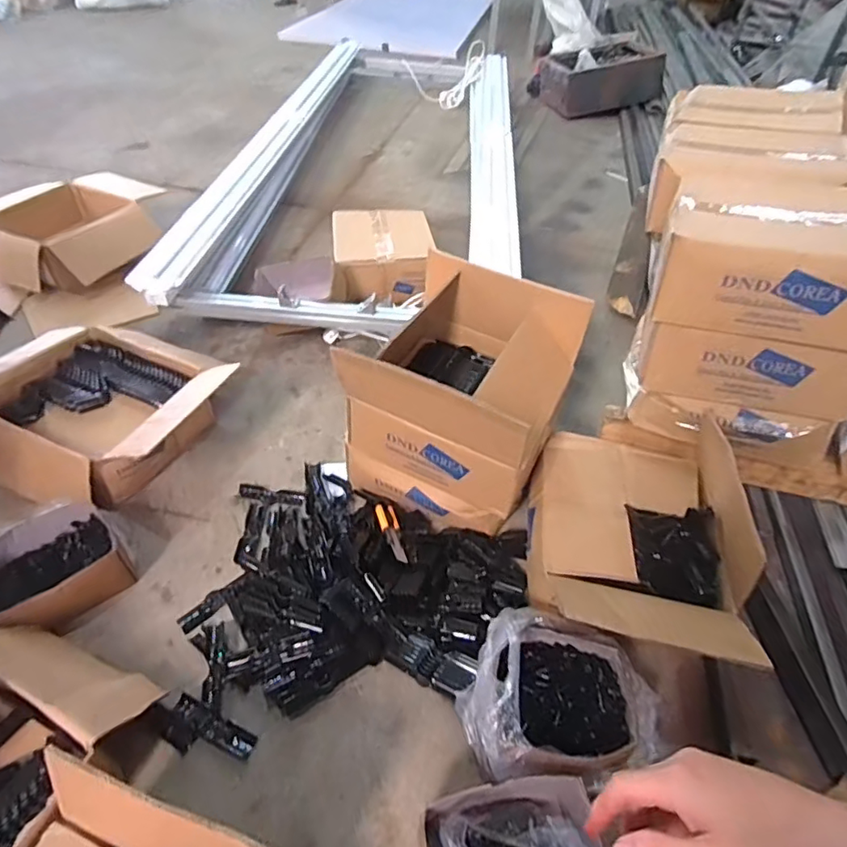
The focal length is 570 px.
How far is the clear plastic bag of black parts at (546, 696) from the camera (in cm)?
77.8
